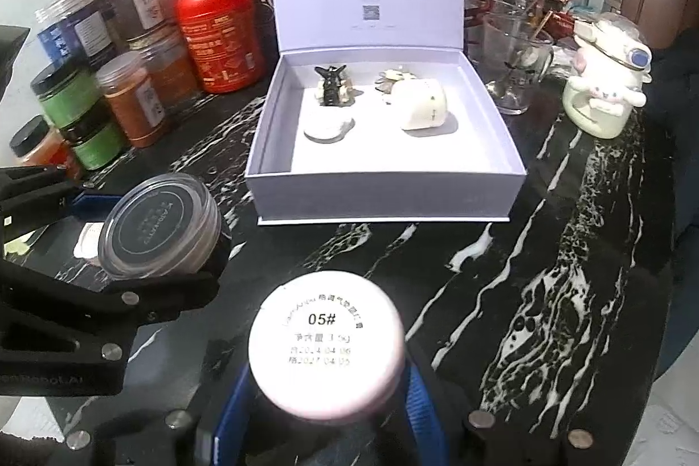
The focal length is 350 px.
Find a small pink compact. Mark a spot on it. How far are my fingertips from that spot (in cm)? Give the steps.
Where the fingertips would meet: at (330, 355), depth ~ 12.9 cm
Small pink compact: at (326, 337), depth ~ 10.1 cm
Ahead = object depth - fingertip depth = 10.1 - 12.9 = -2.8 cm
Right of the fingertips ~ -0.2 cm
Down from the fingertips ~ -1.3 cm
Straight-line distance = sqrt(ahead**2 + right**2 + down**2) = sqrt((-2.8)**2 + (-0.2)**2 + (-1.3)**2) = 3.1 cm
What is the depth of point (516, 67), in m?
0.299
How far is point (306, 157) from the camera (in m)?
0.340
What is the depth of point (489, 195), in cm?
25.9
